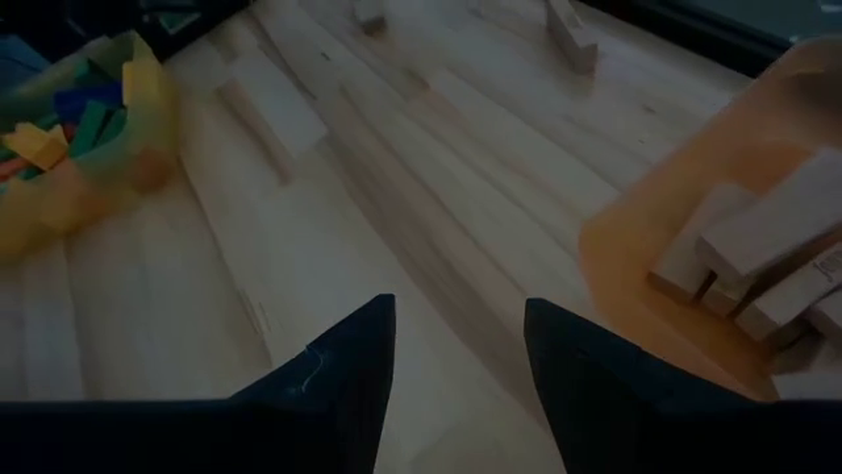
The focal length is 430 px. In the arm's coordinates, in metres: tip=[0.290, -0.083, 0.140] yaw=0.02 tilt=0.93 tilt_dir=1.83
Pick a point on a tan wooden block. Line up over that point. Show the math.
Tan wooden block: at (753, 241)
Where the gripper would land: (527, 409)
Offset right in the image ≈ 0.115 m
Offset up in the image ≈ 0.060 m
Image right, in the arm's axes = (cos(yaw), sin(yaw)) = (cos(0.02), sin(0.02)) = (1.000, 0.020)
Image up, in the arm's axes = (-sin(yaw), cos(yaw)) = (-0.020, 1.000)
Move = offset right × image right + offset up × image up = 0.115 × (1.000, 0.020) + 0.060 × (-0.020, 1.000) = (0.114, 0.062) m
New position = tip + move = (0.290, -0.083) + (0.114, 0.062) = (0.404, -0.021) m
Length of the move = √(0.114² + 0.062²) = 0.130 m
Already lined up (within 0.02 m)? 0.130 ≥ 0.02, so no
